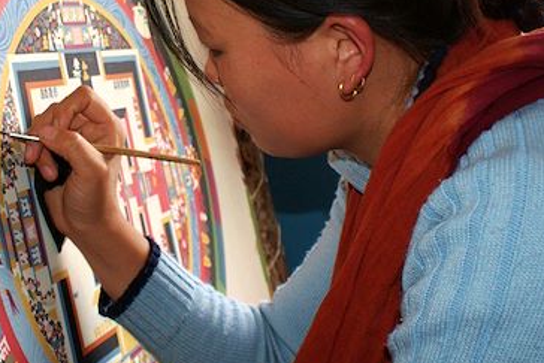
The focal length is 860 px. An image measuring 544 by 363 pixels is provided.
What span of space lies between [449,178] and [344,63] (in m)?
0.23

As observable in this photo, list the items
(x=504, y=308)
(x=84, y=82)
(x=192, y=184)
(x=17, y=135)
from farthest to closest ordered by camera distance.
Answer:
1. (x=192, y=184)
2. (x=84, y=82)
3. (x=17, y=135)
4. (x=504, y=308)

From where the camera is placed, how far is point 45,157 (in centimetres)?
84

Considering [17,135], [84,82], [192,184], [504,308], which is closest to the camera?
[504,308]

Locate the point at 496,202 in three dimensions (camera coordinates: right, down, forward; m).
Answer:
(0.15, 0.01, 0.59)

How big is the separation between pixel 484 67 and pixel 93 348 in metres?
0.51

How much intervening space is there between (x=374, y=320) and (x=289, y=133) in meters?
0.22

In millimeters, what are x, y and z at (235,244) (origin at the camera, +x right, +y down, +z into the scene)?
(-57, 95, 1309)

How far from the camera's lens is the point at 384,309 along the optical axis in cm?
75

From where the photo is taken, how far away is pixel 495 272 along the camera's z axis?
57 cm

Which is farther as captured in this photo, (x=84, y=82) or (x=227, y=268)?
(x=227, y=268)

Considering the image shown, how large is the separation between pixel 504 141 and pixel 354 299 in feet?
0.70

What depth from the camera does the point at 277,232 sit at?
1.45 metres

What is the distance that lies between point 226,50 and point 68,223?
0.79 ft

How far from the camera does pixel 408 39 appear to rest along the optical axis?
32.0 inches

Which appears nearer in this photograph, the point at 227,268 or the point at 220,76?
the point at 220,76

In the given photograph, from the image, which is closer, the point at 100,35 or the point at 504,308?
the point at 504,308

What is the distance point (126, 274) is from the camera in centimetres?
93

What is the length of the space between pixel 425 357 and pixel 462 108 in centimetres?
20

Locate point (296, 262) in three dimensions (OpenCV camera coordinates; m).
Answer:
(0.05, 0.18, 1.95)

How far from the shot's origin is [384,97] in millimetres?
864

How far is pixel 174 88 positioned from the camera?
117 cm

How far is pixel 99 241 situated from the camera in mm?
899
